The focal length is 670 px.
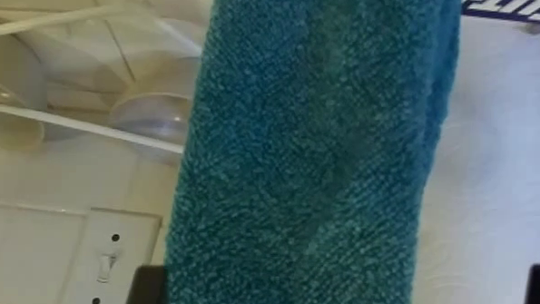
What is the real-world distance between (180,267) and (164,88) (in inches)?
12.62

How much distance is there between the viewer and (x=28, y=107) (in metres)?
0.539

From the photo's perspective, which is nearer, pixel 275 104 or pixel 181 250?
pixel 181 250

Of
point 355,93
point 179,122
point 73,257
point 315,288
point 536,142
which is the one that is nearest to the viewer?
point 315,288

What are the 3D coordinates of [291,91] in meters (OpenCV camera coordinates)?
(0.007, -0.021, 0.232)

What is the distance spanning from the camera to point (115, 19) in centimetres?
50.7

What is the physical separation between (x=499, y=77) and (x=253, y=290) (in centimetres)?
30.2

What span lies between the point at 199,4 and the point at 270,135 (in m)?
0.277

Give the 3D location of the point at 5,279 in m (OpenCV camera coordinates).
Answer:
(-0.235, 0.113, 0.572)

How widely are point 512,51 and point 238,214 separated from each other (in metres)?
0.304

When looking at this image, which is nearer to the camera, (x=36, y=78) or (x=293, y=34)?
(x=293, y=34)

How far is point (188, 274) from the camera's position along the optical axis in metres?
0.203

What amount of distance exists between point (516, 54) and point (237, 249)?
12.23 inches

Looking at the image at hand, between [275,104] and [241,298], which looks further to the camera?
[275,104]

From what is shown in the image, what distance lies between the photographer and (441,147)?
42.6 centimetres

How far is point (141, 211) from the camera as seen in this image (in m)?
0.586

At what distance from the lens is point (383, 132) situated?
21.4 centimetres

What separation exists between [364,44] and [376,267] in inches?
3.00

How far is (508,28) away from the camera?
1.493 feet

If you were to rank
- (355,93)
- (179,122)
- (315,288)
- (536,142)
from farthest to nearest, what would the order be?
(179,122) > (536,142) > (355,93) > (315,288)

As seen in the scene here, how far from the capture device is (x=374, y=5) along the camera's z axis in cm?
23.3

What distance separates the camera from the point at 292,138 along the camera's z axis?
0.223 meters

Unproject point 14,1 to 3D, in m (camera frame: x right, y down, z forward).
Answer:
(-0.199, -0.117, 0.518)
